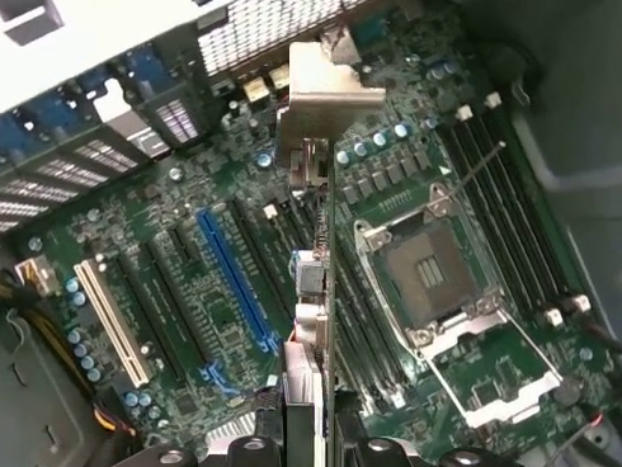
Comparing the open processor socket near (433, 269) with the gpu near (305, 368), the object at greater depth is the open processor socket.
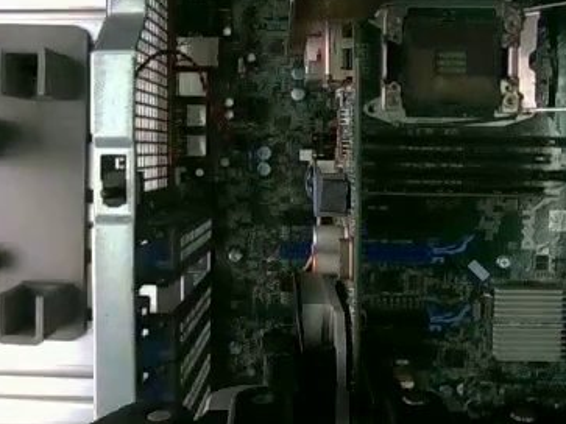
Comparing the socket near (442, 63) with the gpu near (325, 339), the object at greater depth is the socket.
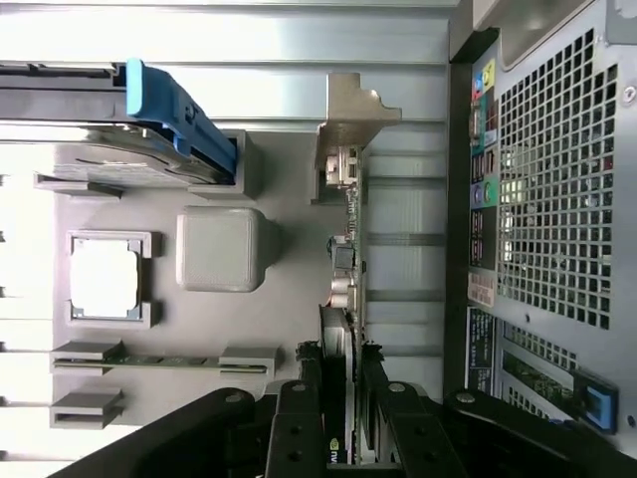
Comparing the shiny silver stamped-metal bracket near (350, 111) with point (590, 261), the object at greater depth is point (590, 261).
